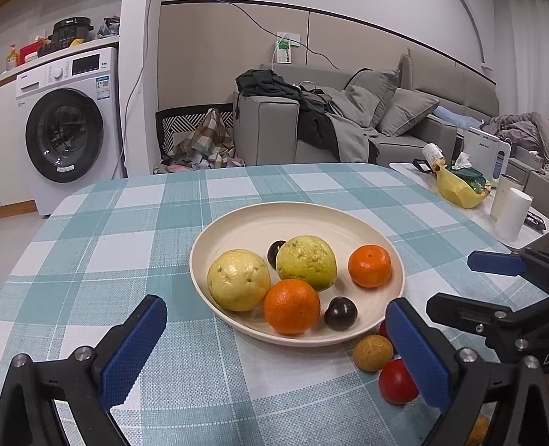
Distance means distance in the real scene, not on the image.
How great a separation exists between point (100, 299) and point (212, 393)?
162 millimetres

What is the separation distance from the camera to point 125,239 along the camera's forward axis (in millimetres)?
329

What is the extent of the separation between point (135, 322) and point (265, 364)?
14.4cm

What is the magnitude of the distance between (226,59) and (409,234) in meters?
1.79

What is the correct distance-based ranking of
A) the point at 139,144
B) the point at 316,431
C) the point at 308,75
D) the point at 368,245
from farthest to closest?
the point at 308,75
the point at 139,144
the point at 368,245
the point at 316,431

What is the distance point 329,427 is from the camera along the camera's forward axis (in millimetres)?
145

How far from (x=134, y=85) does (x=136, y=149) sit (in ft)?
1.18

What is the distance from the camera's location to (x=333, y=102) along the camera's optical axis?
1.48 metres

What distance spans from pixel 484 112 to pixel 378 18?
1870mm

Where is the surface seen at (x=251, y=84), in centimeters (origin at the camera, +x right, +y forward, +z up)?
(-12.7, 132.5, 77.1)

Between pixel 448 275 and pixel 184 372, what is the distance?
1.074 feet

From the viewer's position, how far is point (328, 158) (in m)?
1.40

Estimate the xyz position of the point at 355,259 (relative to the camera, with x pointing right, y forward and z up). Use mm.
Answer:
(85, 268, -39)

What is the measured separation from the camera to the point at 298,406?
16.2 cm

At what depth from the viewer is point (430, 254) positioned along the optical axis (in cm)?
33.2

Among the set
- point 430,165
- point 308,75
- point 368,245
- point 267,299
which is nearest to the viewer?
point 267,299

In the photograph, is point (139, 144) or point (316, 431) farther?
point (139, 144)

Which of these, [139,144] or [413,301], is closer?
[413,301]

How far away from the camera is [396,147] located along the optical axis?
4.725ft

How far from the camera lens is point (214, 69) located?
1.62 metres

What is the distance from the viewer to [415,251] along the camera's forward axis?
33.5 cm

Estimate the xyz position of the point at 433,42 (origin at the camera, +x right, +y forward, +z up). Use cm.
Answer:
(165.9, 188.3, 187.9)

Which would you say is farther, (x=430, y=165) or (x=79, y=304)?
(x=430, y=165)
